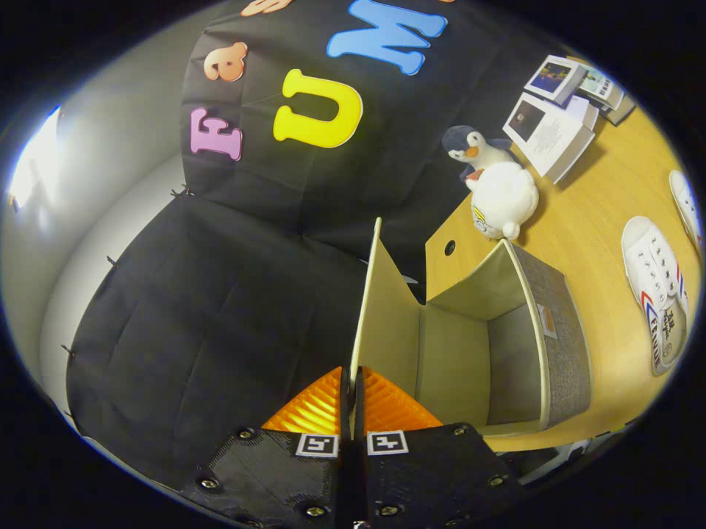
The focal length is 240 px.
Q1. The plush penguin located at (460, 140) is how far from the camera?
A) 43.3 cm
B) 12.5 cm
C) 23.3 cm
D) 6.7 cm
A1. A

Q2. Depth ordering question: the surface at (304, 176) in front of the surface at (427, 310) relative to the camera?
A) Yes
B) No
A2. B

Q3. Need the farther of the surface at (422, 247) and the surface at (531, 193) from the camera.
A) the surface at (531, 193)
B) the surface at (422, 247)
A3. B

Q4. How far back from the lens is the surface at (434, 99)?
A) 30.9 cm
B) 18.2 cm
C) 52.5 cm
D) 89.2 cm
A4. C

Q5. depth of the surface at (265, 333)
A) 8.2 cm
B) 36.5 cm
C) 17.3 cm
D) 77.3 cm
A5. D

